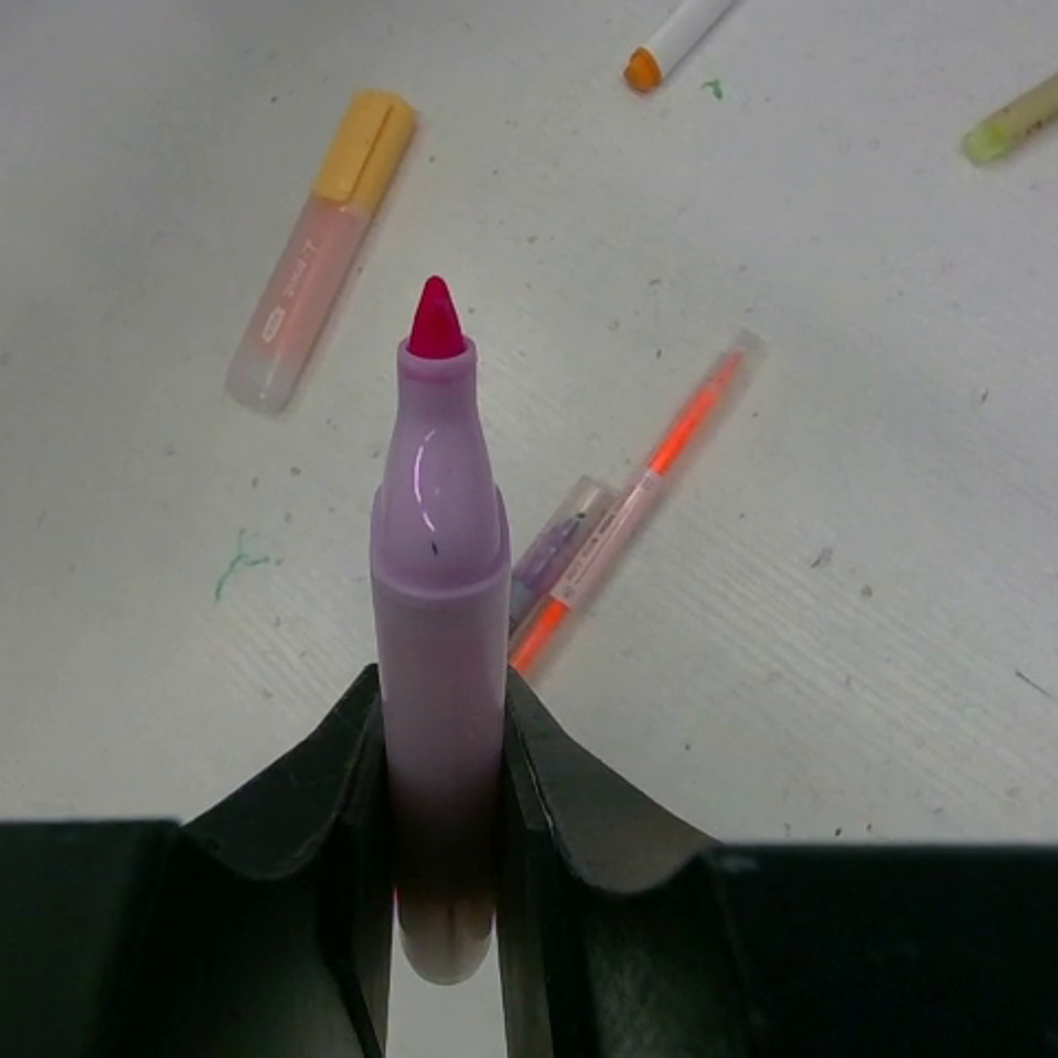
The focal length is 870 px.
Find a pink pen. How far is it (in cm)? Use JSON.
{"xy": [439, 549], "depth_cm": 8.3}
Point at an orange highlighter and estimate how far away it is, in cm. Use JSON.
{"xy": [375, 133], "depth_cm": 29.3}
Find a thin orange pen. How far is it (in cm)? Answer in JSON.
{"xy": [600, 552], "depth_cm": 26.6}
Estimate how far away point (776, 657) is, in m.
0.252
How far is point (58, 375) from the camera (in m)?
0.328
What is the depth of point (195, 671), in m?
0.296
